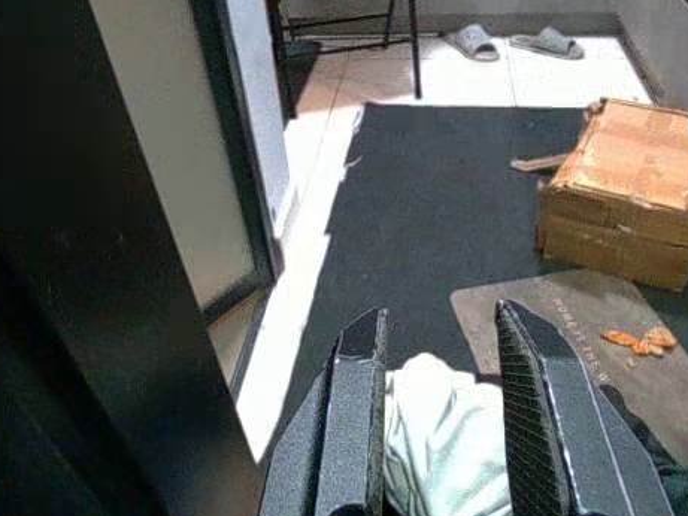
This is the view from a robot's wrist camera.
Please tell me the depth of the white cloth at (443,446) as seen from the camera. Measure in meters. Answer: 0.367m.
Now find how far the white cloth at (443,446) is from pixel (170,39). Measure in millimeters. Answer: 735mm.
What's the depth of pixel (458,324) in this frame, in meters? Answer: 1.120m.
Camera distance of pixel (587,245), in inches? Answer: 45.5in.
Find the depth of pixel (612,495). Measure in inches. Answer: 2.6in.
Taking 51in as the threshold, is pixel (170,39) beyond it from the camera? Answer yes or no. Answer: No.
